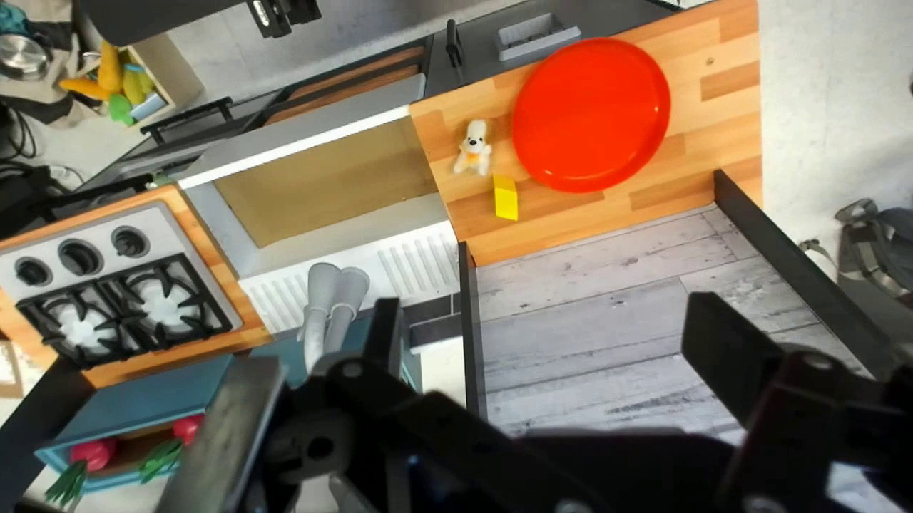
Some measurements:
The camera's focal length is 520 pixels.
the plate at <594, 104> span across (inches) = 7
the plate at <594, 104> camera distance (inches) = 24
direct distance the plate at <594, 104>–the small cream-and-tan toy dog at <473, 159> (inches) = 6
